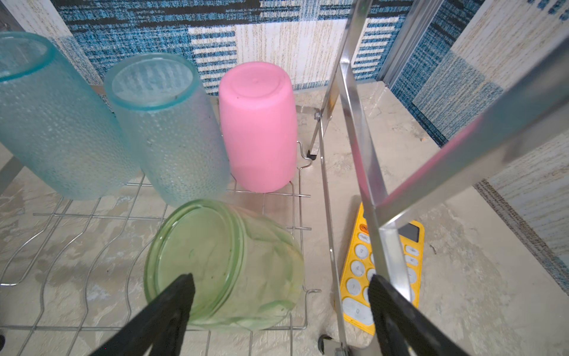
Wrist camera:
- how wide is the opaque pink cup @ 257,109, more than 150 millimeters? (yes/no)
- no
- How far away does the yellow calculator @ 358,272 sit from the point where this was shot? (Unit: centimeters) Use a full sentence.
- The estimated depth of the yellow calculator @ 358,272 from the camera is 23.2 centimeters.
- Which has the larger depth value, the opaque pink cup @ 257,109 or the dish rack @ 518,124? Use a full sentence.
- Comparing how far the opaque pink cup @ 257,109 and the dish rack @ 518,124 are from the camera, the farther is the opaque pink cup.
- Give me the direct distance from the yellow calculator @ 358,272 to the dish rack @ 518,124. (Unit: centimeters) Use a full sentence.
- The segment joining the yellow calculator @ 358,272 and the dish rack @ 518,124 has a length of 21.5 centimeters.
